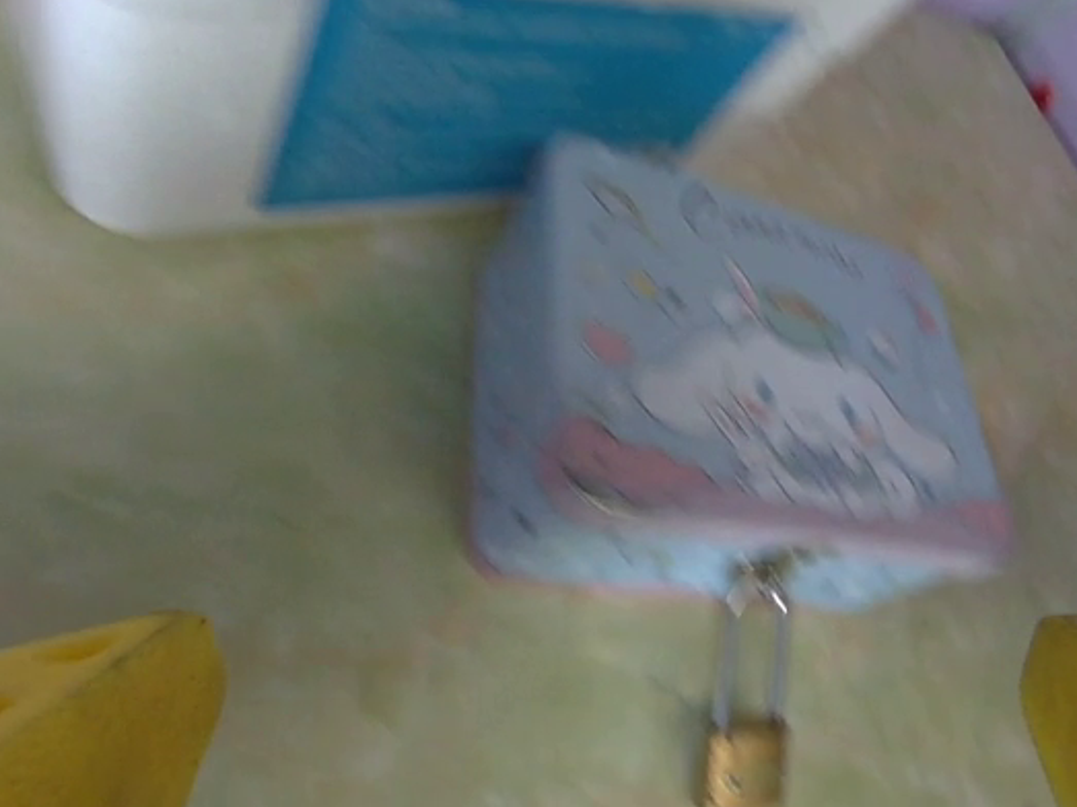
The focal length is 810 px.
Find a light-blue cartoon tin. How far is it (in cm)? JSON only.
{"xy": [721, 383], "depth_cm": 24.4}
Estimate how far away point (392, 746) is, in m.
0.219
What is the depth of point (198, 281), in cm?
25.8
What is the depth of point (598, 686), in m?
0.257
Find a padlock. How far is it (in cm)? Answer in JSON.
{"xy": [748, 744], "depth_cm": 24.9}
